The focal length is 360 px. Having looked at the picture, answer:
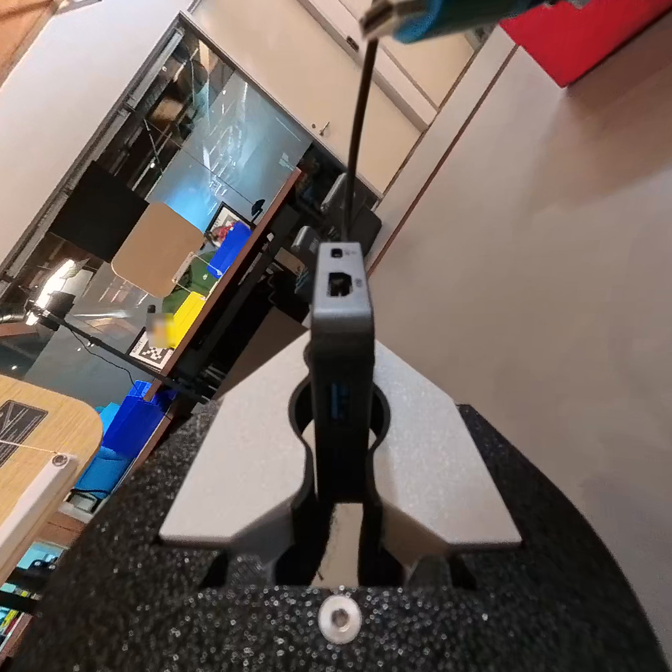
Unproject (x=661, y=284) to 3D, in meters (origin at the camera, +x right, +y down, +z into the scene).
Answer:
(0.127, -0.018, 0.142)

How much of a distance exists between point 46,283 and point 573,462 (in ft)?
5.567

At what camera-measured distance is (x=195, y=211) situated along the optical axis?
3.662 metres

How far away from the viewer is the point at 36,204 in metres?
3.194

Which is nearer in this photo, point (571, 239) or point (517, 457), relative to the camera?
point (517, 457)

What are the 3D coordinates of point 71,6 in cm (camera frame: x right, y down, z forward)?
(-213.9, -263.1, 322.3)

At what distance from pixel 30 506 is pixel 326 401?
13.98 inches

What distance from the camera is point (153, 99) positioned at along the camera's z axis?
3512 millimetres

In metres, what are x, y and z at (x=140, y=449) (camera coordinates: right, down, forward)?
(-0.921, 0.554, 1.663)

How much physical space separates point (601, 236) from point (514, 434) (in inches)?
4.33

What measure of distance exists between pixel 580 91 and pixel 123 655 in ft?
1.295

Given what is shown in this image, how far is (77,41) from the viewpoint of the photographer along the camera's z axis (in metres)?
3.249

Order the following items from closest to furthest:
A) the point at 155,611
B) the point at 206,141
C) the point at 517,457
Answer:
the point at 155,611
the point at 517,457
the point at 206,141

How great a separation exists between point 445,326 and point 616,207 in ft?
0.349

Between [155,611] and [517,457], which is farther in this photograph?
[517,457]

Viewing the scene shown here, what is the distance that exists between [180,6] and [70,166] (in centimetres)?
172.6

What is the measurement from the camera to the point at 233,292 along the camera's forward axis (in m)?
1.715

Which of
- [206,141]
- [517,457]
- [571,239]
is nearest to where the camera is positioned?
[517,457]

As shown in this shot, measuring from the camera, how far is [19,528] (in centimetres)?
28.0

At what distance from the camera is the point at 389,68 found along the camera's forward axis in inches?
163.33

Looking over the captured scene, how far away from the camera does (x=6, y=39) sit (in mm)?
3029

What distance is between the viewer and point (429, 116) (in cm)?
431.7

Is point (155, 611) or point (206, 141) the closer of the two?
point (155, 611)
